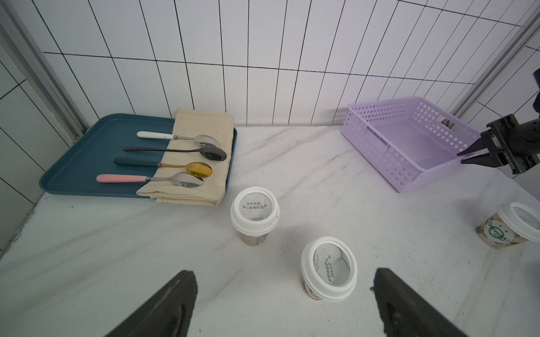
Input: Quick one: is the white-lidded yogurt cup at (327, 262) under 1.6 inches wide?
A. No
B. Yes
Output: A
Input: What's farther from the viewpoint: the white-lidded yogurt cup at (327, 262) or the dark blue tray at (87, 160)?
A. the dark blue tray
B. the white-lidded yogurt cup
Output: A
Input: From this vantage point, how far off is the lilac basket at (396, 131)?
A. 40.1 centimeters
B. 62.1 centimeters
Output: B
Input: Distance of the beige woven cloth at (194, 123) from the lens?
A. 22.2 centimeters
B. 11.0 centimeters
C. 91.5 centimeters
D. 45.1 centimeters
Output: D
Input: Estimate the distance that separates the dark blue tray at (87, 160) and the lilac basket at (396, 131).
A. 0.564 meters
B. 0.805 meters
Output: B
